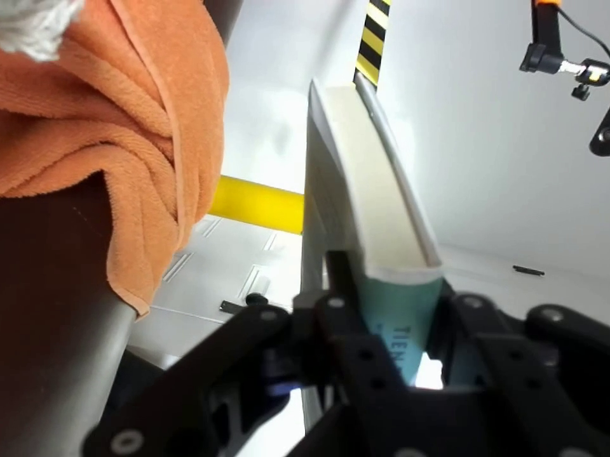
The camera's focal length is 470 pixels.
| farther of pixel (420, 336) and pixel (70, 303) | Pixel (70, 303) |
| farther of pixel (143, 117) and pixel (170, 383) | Pixel (143, 117) |
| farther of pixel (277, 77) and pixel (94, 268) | Pixel (277, 77) |
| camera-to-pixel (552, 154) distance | 64 inches |
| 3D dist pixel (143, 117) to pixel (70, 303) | 5 inches |
